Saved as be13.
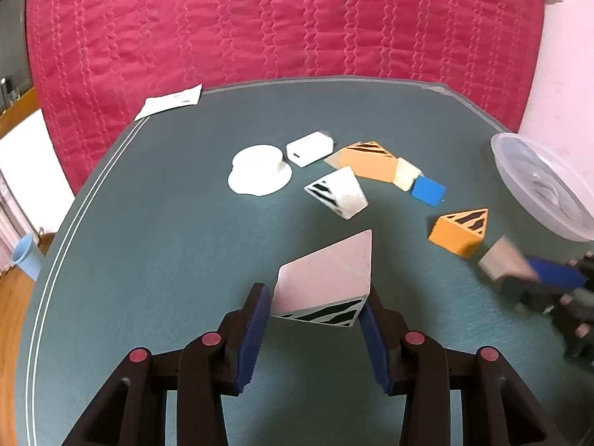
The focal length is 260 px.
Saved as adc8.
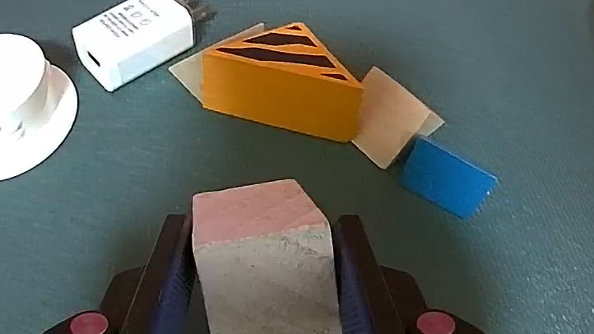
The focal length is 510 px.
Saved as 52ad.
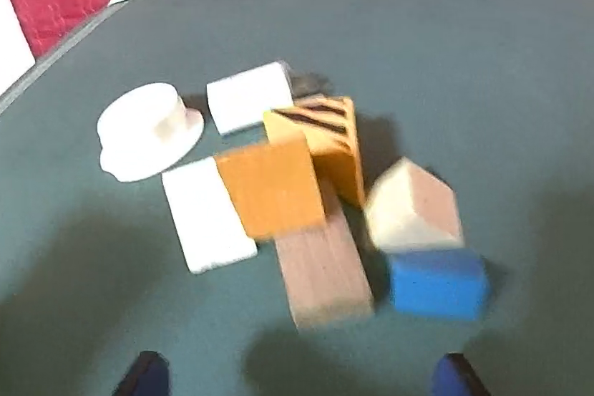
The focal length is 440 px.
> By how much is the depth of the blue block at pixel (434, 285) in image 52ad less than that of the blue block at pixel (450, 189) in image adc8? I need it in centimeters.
3 centimetres.
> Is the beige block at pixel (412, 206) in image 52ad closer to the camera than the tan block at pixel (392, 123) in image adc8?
Yes.
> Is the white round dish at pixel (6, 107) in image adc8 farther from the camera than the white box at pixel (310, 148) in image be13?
No.
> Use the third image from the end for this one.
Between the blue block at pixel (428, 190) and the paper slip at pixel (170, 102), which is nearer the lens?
The blue block.
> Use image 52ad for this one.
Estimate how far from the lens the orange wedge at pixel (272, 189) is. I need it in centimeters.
15 centimetres.
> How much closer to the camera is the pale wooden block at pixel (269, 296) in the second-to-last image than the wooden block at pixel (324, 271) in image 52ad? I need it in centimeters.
4 centimetres.
